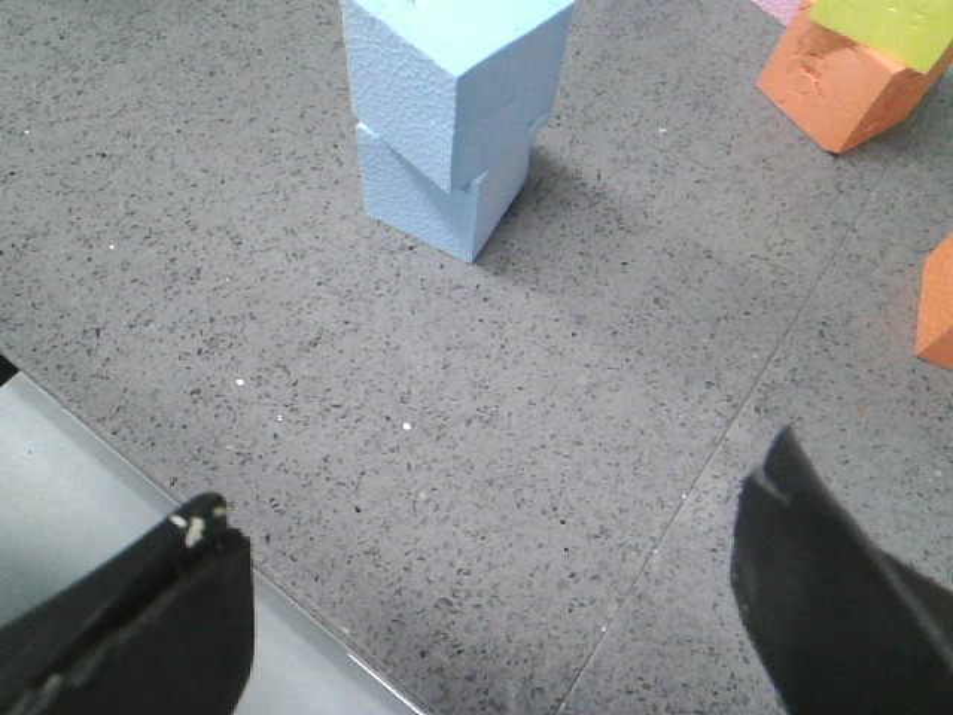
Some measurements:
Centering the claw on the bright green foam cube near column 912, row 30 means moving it 19.5 centimetres right and 8.5 centimetres up.
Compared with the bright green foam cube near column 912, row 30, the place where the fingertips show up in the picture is lower.
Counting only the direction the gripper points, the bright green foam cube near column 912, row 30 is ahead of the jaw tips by 26.6 centimetres.
